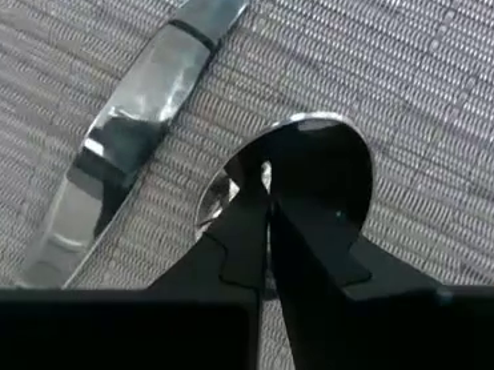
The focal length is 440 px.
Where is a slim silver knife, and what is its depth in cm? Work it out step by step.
Pixel: (128, 128)
Edge pixels: (100, 112), (154, 145)
Size in the image = √((154 − 100)² + (145 − 112)²) = 63 px
True size ≈ 1.8 cm
Distance = focal length × true size ÷ size in the image = 440 × 1.8 ÷ 63 = 12.6 cm
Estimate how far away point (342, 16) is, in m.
0.112
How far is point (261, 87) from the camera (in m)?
0.116
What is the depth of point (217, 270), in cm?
6.2
